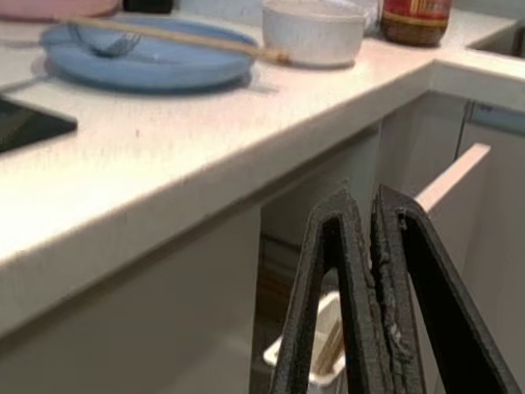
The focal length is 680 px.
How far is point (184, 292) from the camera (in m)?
0.525
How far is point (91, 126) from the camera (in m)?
0.484
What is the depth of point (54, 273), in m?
0.351
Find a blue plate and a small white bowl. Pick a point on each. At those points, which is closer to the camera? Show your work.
Blue plate: pixel (130, 70), depth ≈ 55.6 cm
Small white bowl: pixel (311, 28), depth ≈ 68.1 cm
Depths: 55.6 < 68.1
Closer: blue plate
